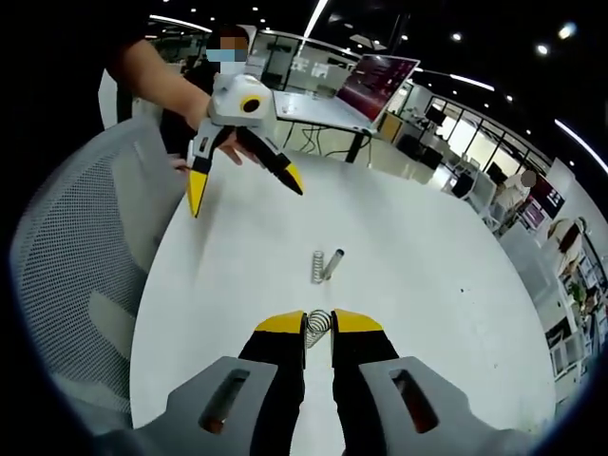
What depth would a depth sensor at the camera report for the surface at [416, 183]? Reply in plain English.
From where the picture was taken, the surface at [416, 183] is about 29.5 inches away.
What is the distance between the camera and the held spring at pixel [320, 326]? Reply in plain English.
In camera coordinates, the held spring at pixel [320, 326] has a depth of 4.6 inches.
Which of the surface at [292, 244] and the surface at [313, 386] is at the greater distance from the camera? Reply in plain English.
Of the surface at [292, 244] and the surface at [313, 386], the one farther from the camera is the surface at [292, 244].
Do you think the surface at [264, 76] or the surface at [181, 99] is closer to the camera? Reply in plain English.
Of the surface at [181, 99] and the surface at [264, 76], the one nearer the lens is the surface at [181, 99].
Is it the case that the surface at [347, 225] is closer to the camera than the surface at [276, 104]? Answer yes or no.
yes
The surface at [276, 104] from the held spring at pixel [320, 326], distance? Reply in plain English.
The real-world distance between the surface at [276, 104] and the held spring at pixel [320, 326] is approximately 20.4 inches.
